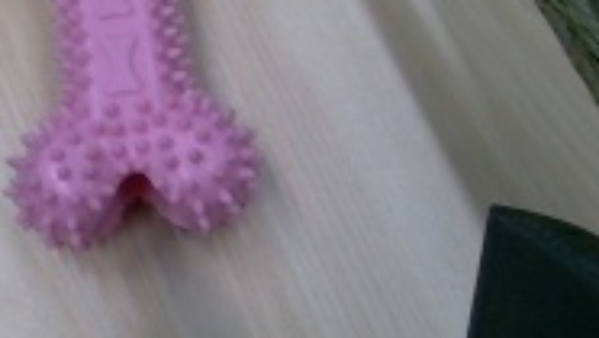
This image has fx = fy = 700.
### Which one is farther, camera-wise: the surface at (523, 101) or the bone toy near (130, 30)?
The surface at (523, 101) is the more distant one.

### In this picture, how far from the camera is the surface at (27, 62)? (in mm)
187 mm or so.

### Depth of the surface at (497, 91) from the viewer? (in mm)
200 mm from the camera.

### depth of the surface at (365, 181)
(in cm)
It's 18.7 cm away.

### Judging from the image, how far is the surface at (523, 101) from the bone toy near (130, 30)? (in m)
Roughly 0.105 m.

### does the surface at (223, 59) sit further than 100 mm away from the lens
yes

